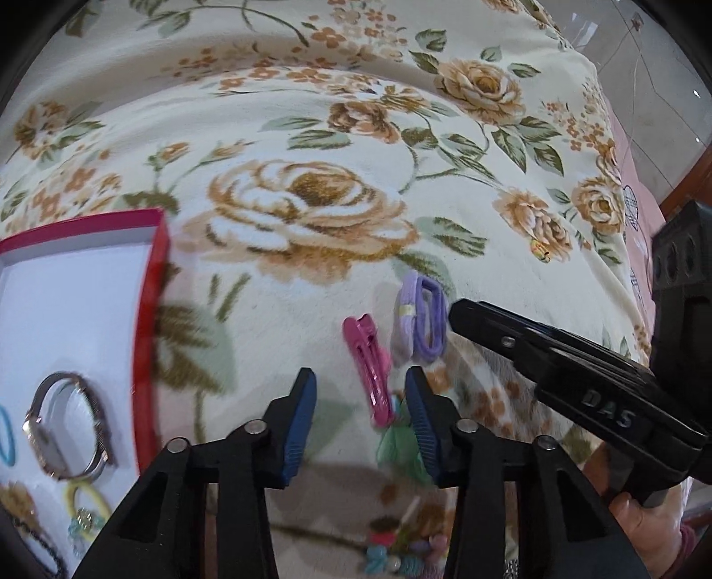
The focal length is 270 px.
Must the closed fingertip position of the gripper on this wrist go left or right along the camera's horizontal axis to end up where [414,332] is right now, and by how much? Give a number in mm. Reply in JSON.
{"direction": "right", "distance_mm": 29}

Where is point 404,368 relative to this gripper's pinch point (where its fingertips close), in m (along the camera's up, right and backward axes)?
(0.000, 0.024, -0.018)

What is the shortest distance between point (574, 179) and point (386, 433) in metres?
0.554

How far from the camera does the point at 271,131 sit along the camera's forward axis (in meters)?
0.204

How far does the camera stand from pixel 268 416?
0.276ft

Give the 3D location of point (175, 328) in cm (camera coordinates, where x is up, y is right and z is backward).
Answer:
(-1.2, -10.0, -12.4)

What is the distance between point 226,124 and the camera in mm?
193

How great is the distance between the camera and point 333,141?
22.0cm

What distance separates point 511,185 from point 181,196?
1.222 feet

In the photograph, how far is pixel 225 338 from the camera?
129mm

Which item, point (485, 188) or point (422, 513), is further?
point (485, 188)

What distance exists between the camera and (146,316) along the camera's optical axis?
0.107 m

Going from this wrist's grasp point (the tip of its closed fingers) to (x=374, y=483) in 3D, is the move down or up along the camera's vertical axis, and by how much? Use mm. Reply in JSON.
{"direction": "down", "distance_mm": 54}

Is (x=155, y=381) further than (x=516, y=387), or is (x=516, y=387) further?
(x=516, y=387)

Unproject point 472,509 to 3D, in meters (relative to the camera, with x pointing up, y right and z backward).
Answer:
(-0.047, 0.026, -0.046)

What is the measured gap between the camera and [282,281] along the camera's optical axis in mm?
150

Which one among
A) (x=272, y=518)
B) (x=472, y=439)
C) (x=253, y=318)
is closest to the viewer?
(x=472, y=439)

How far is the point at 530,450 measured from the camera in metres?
0.065

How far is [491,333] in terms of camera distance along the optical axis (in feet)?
0.402

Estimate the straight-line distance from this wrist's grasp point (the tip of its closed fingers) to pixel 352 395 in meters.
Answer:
0.012

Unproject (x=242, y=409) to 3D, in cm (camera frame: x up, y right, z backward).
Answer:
(-5.0, -5.7, -11.6)

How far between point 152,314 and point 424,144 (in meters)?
0.307

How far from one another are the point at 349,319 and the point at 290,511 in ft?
0.340

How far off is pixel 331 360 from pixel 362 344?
1.8 centimetres

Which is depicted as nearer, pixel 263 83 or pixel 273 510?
pixel 273 510

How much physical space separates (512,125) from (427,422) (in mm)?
519

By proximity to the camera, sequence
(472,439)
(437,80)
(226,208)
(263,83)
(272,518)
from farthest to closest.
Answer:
(437,80), (263,83), (226,208), (272,518), (472,439)
